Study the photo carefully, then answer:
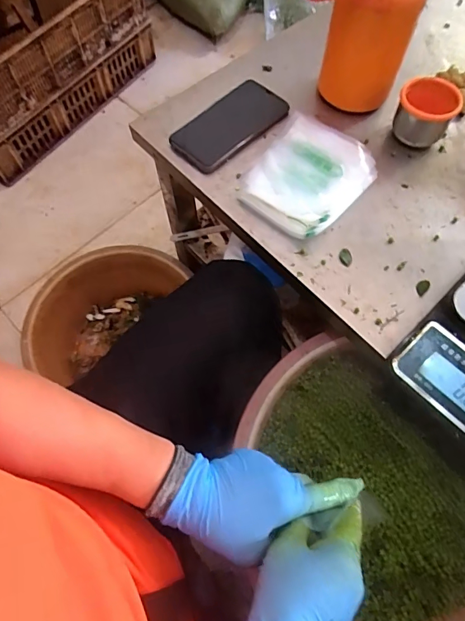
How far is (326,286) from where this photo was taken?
45.6 centimetres

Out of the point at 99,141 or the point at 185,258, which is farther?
the point at 99,141

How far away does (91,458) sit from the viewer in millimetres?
332

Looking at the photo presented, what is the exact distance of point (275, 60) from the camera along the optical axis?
615 millimetres

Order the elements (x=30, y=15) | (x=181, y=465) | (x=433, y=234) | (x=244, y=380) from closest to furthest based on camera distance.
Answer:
(x=181, y=465) → (x=433, y=234) → (x=244, y=380) → (x=30, y=15)

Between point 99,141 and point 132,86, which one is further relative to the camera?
point 132,86

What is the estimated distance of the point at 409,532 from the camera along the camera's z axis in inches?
18.20

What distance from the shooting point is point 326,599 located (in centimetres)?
30.2

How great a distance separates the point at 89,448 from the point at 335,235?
13.15 inches

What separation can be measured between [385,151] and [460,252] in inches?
6.58

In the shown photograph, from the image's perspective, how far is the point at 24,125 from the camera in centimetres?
109.8

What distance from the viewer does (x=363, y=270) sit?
464 millimetres

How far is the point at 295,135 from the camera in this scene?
522 millimetres

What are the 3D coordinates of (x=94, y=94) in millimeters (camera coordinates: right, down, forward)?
(-401, -625, 1240)

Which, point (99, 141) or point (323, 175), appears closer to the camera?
point (323, 175)

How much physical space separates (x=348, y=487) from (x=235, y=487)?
11.1 cm

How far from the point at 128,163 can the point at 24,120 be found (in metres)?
0.275

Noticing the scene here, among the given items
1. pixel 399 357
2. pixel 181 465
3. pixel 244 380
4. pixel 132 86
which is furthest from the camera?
pixel 132 86

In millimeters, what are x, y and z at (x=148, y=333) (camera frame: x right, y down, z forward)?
(-103, 28, 521)

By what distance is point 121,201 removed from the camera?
3.694 ft

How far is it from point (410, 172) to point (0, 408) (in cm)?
51.3

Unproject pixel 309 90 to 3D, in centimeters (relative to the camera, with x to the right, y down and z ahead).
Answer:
(11.0, -31.2, 60.7)

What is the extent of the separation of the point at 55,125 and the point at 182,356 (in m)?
0.949
